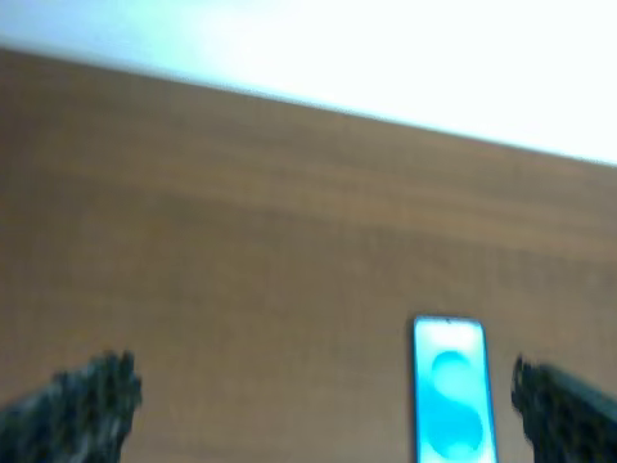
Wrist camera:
Input: Compute the x-y correction (gripper frame, no approach) needed to point the gripper at the phone at column 453, row 390. Answer in centimeters. Count right and up as positive.
Output: (11.4, -24.1)
Input: Measured only along the gripper's pointing direction, how far away from the fingertips is the phone at column 453, row 390? Answer in centimeters.
Output: 22.3
